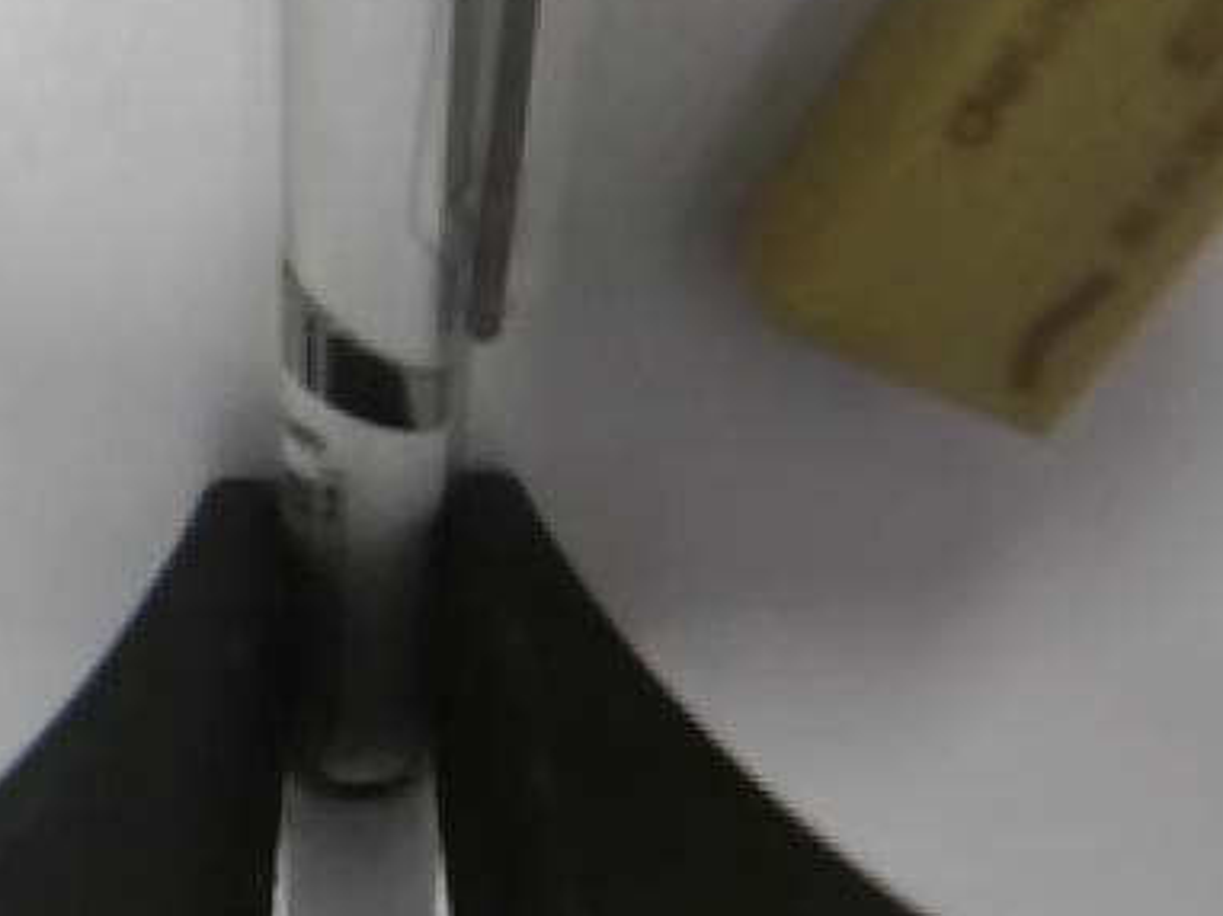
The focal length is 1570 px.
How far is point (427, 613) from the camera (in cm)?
10.5
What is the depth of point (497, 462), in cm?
10.8
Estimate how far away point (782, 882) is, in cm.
7.0
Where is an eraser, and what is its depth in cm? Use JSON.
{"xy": [1099, 49], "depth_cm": 8.3}
